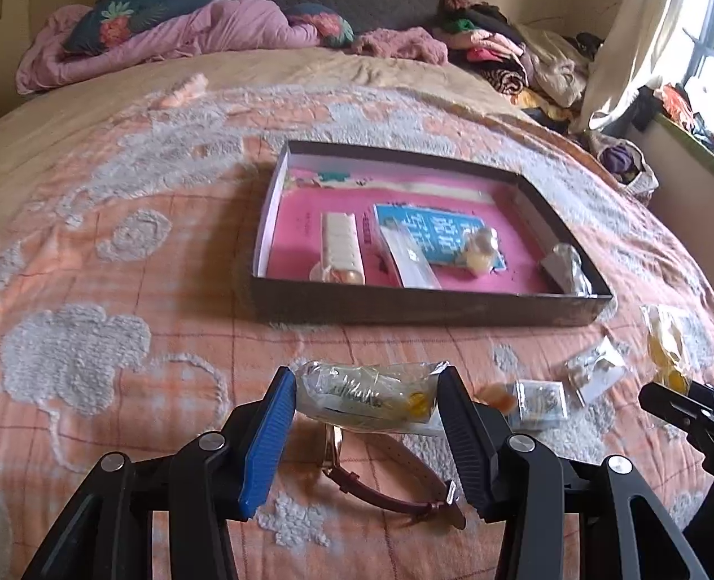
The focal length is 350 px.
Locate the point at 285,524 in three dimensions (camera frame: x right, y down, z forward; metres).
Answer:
(-0.037, 0.120, 0.146)

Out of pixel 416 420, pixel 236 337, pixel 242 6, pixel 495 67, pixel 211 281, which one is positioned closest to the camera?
pixel 416 420

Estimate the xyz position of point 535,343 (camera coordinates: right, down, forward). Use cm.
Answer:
(14.3, 4.3, 25.0)

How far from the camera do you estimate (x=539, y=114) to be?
1423 mm

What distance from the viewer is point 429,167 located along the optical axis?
395 millimetres

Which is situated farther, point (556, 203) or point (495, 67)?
point (495, 67)

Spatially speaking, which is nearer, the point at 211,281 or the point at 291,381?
the point at 291,381

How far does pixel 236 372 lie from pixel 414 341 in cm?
12.0

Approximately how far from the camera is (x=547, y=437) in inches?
7.85

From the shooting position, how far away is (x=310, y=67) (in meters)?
0.865

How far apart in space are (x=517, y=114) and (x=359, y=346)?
93.6 centimetres

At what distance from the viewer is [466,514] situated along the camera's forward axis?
0.528ft

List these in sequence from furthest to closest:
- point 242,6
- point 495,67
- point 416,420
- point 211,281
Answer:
point 495,67 → point 242,6 → point 211,281 → point 416,420

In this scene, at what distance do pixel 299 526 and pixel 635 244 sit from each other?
576mm

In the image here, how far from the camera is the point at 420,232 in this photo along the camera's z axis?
320 millimetres

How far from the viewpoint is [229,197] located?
1.034 ft

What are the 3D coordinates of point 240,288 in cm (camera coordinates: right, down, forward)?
(-8.6, -0.1, 24.7)

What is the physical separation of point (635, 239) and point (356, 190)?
450mm

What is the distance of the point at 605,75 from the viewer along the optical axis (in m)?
1.175

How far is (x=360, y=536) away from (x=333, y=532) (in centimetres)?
1.4

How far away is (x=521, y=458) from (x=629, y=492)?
2.9cm

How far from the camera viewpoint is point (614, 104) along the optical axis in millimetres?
1194

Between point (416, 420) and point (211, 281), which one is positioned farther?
point (211, 281)
